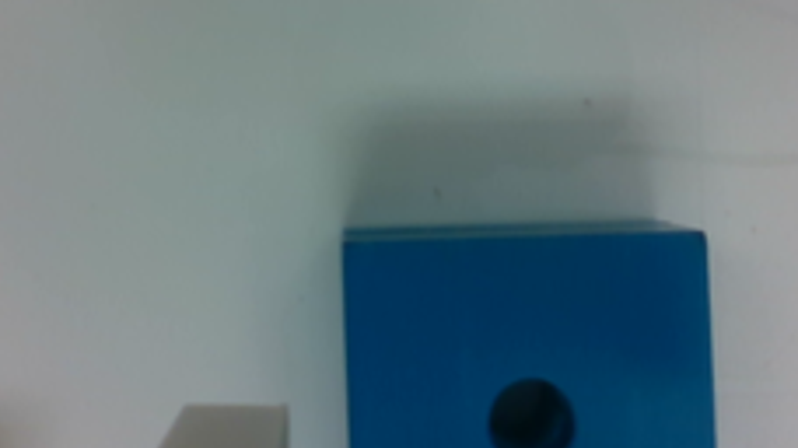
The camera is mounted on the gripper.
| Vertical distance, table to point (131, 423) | 0cm. |
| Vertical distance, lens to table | 23cm. |
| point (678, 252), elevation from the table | 3cm. |
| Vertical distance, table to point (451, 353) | 3cm. |
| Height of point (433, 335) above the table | 3cm. |
